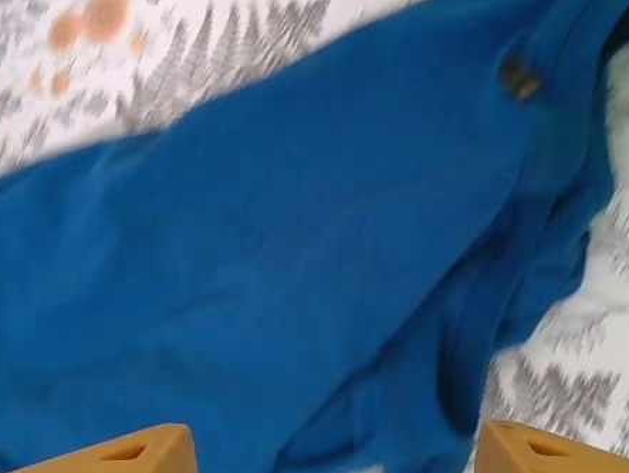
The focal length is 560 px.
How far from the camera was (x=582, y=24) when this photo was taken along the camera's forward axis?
20.7cm

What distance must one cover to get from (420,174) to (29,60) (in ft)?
1.075

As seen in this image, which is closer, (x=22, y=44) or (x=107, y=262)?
(x=107, y=262)

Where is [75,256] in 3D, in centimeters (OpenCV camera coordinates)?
(-12.9, 1.1, 30.6)

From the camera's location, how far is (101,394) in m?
0.285

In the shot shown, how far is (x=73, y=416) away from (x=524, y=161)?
0.250 meters

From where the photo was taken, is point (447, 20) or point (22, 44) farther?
point (22, 44)

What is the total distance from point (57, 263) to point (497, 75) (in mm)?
248

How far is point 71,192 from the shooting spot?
1.053 feet

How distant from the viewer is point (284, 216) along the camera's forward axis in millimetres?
262

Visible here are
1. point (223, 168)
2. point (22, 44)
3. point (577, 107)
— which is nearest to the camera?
point (577, 107)

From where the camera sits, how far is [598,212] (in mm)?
220

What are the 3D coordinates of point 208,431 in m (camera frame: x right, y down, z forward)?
(-0.048, 0.087, 0.249)

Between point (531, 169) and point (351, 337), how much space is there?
0.095 m

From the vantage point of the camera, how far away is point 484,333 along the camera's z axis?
0.212 metres

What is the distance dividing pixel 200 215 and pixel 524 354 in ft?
0.541

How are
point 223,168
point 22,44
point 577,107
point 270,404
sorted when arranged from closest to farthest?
1. point 577,107
2. point 270,404
3. point 223,168
4. point 22,44

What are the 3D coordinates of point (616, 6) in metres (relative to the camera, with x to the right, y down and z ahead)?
(0.112, -0.085, 0.204)

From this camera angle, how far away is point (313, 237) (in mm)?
248

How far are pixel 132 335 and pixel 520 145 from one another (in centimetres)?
20.7

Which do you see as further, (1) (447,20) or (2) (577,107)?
(1) (447,20)

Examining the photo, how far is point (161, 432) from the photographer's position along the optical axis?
8.6cm

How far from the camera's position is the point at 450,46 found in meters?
0.238
